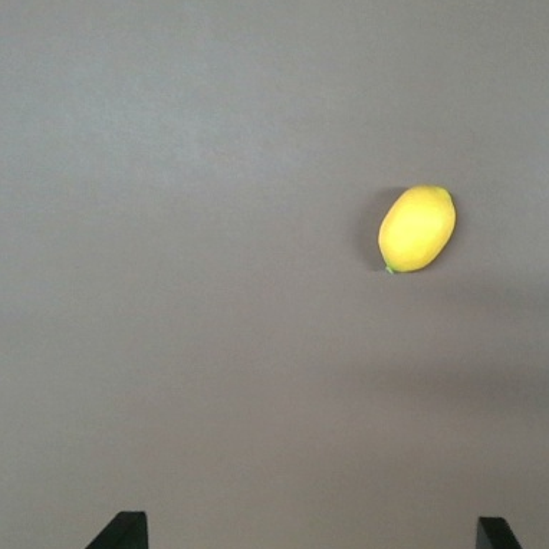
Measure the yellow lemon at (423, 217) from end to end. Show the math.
True size: about 9.3 cm
Endpoints: (388, 271), (443, 188)
Size in pixels = sqrt((443 - 388)^2 + (271 - 188)^2) = 100 px
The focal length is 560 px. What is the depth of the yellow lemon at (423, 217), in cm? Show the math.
Depth = focal length * true size / size in pixels = 560 * 9.3 / 100 = 52.1 cm
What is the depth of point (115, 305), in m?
0.590
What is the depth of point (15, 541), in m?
0.656
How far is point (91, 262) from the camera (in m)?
0.579
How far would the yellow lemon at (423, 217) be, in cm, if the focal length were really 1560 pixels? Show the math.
Depth = focal length * true size / size in pixels = 1560 * 9.3 / 100 = 145.1 cm
